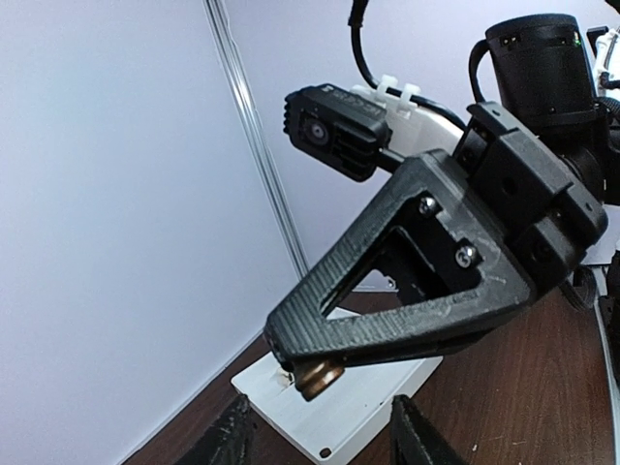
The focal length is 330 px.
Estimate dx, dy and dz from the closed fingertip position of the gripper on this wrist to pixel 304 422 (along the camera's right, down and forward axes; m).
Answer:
(-0.024, 0.225, 0.357)

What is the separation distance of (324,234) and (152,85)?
0.571 metres

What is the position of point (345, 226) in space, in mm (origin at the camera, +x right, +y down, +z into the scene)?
(66, -41, 825)

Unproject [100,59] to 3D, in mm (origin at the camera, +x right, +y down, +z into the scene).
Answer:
(-451, -375, 494)

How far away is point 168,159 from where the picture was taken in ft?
2.078

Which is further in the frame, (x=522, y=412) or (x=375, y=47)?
(x=375, y=47)

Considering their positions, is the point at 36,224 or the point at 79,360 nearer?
the point at 36,224

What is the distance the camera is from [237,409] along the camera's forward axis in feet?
0.267

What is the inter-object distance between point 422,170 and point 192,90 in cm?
75.8

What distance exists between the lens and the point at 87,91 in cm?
48.0

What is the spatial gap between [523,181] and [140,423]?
689 mm

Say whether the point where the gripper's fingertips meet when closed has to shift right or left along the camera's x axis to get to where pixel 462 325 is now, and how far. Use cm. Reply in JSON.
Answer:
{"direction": "right", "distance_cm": 4.0}

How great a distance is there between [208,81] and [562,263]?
852 millimetres

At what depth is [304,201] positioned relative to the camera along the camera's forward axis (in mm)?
862

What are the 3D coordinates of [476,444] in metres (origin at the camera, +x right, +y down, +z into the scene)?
(0.197, 0.254, 0.325)

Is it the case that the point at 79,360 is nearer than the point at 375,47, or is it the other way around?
the point at 79,360

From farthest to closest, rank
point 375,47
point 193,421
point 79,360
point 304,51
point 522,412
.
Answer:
point 304,51, point 375,47, point 193,421, point 79,360, point 522,412

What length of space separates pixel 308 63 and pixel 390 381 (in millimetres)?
683

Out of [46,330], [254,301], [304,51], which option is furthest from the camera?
[254,301]

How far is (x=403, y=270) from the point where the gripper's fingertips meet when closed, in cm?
6.4

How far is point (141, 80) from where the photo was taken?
58.0cm

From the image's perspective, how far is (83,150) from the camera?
1.579 feet

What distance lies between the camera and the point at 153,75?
0.602 meters

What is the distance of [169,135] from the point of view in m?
0.637

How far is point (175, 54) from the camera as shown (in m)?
0.650

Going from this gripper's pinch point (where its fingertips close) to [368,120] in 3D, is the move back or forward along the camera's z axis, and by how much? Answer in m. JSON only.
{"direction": "forward", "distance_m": 0.046}
